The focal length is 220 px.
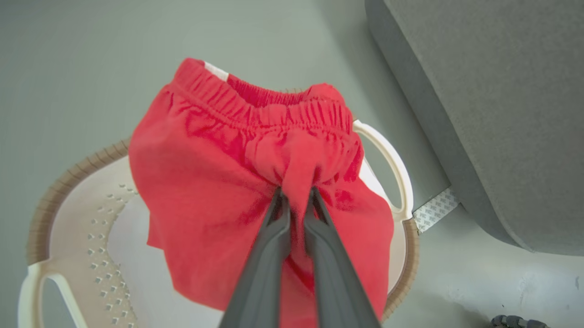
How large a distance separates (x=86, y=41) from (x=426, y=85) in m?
0.547

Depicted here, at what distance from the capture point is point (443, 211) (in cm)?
43.3

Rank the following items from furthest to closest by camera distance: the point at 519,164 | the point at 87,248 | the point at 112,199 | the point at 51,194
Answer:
the point at 519,164, the point at 112,199, the point at 87,248, the point at 51,194

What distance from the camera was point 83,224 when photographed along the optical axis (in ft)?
0.600

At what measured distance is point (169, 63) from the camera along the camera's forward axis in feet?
1.187

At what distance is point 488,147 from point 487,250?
26.8cm

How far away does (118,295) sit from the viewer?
0.200m

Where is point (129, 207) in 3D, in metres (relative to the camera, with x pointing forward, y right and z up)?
(0.239, -0.178, -0.037)

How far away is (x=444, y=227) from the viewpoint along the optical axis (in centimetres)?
42.8

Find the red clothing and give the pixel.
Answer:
(219,173)

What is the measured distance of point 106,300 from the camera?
0.602 feet

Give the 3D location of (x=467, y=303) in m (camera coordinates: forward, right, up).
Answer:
(0.403, 0.328, -0.245)

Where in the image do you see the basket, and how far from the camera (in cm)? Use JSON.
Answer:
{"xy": [59, 192], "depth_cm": 16.0}

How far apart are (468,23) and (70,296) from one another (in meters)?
0.497

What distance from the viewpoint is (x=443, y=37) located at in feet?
1.007

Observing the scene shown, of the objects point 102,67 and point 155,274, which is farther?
point 102,67

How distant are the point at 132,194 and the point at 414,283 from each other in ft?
1.477

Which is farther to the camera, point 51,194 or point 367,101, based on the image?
point 367,101

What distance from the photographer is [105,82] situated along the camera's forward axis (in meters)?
0.328
